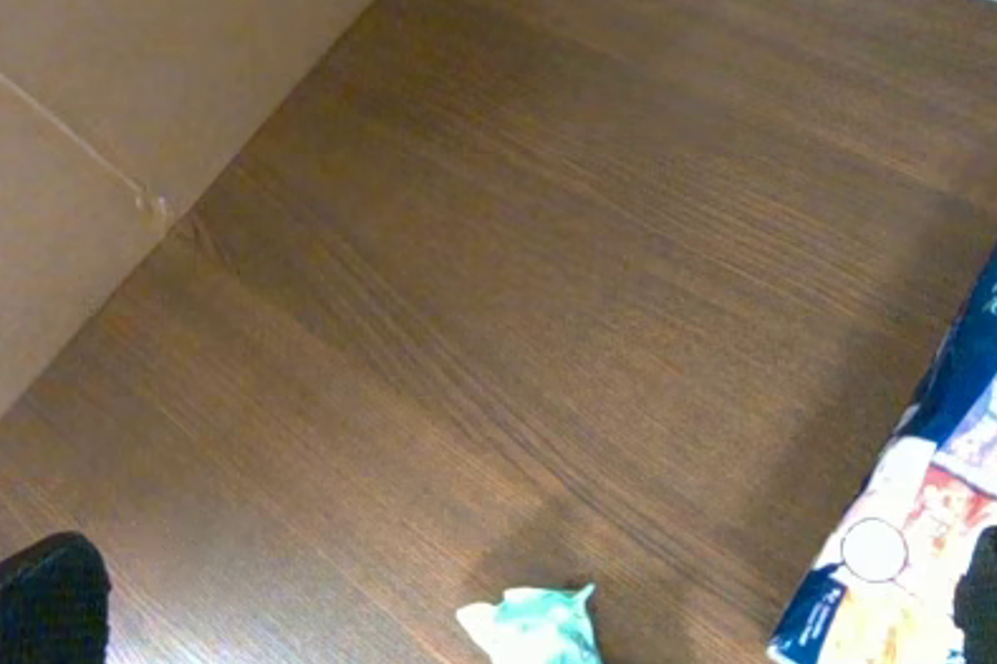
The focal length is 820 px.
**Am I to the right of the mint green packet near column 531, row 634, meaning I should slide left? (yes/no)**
yes

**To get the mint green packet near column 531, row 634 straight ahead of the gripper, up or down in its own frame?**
down

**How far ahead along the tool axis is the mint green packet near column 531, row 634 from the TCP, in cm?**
19.7 centimeters

